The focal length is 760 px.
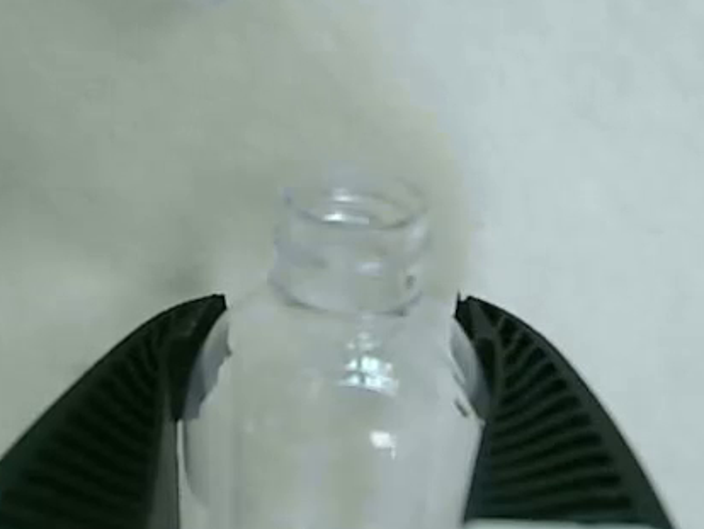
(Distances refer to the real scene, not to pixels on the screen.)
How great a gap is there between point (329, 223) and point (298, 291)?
0.013 meters

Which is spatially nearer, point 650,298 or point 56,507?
point 56,507

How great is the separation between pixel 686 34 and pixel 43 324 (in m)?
0.109

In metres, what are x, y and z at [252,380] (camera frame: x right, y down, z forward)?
(-0.016, 0.019, 0.125)

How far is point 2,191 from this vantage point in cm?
11.7

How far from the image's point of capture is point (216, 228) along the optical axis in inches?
4.75

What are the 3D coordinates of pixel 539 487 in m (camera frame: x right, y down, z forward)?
(0.021, 0.025, 0.090)

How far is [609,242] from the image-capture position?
0.123 meters

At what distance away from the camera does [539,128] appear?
4.51 inches

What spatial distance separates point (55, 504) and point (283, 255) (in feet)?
0.167

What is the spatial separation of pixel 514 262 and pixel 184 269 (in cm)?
5.3

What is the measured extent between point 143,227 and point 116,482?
4.4 centimetres

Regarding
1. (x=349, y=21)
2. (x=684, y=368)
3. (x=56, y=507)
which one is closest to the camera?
(x=56, y=507)

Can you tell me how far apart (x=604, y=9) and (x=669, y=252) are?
0.134 ft

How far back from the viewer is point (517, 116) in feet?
0.373

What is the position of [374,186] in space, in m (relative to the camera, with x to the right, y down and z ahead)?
(0.004, -0.012, 0.118)

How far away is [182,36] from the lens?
0.350ft

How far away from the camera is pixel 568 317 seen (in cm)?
13.0

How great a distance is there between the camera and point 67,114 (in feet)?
0.366

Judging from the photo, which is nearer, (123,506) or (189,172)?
(123,506)

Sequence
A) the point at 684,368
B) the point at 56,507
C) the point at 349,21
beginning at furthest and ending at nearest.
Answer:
the point at 684,368 > the point at 349,21 > the point at 56,507

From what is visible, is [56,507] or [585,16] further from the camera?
[585,16]

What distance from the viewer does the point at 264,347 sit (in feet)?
0.409
